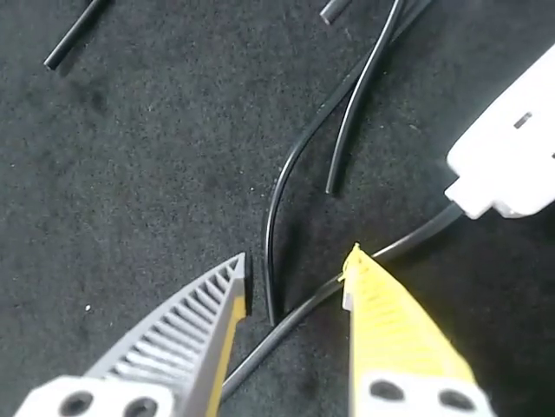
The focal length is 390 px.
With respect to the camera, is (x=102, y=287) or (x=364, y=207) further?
(x=102, y=287)

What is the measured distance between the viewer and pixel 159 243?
16.5 centimetres

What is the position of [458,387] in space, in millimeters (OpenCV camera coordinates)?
(36, 35, 75)

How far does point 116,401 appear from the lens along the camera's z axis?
0.230 ft

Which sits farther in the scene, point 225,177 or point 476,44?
point 225,177

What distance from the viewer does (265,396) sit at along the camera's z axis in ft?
0.473

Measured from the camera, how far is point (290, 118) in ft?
0.496

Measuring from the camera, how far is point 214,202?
0.159 m

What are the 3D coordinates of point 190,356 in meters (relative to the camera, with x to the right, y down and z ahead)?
(-0.017, 0.033, 0.086)

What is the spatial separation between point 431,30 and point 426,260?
0.257 ft

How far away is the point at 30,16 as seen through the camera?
7.87 inches

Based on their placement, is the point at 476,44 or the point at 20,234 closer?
the point at 476,44

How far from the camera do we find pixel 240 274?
4.50 inches

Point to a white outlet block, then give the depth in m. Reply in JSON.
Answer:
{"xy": [512, 156], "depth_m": 0.103}

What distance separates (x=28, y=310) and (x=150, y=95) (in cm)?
11.4

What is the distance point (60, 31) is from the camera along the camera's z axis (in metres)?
0.194

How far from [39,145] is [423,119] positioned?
0.173 meters

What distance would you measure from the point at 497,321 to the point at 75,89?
0.648 ft
